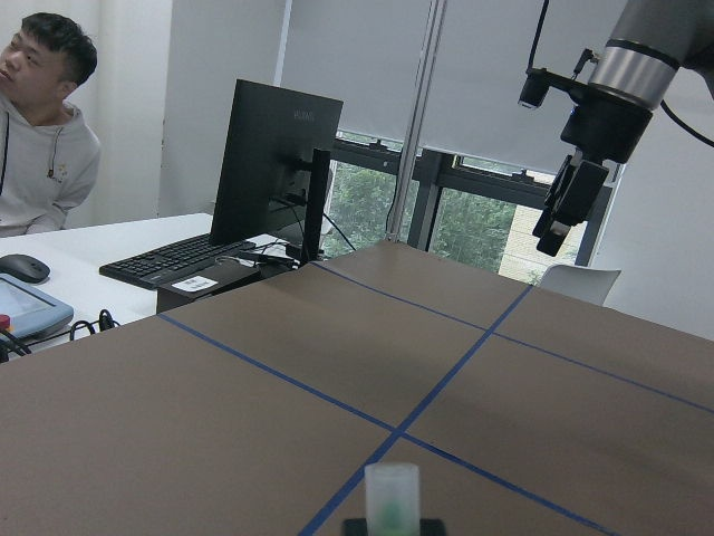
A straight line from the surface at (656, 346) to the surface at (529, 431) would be 52.7cm long.
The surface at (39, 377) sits 56.3cm from the camera.
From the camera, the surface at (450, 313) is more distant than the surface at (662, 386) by 14.0cm.
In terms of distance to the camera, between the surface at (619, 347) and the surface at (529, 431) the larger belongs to the surface at (619, 347).
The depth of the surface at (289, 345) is 74.3cm.
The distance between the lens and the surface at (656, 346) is 101.2cm.
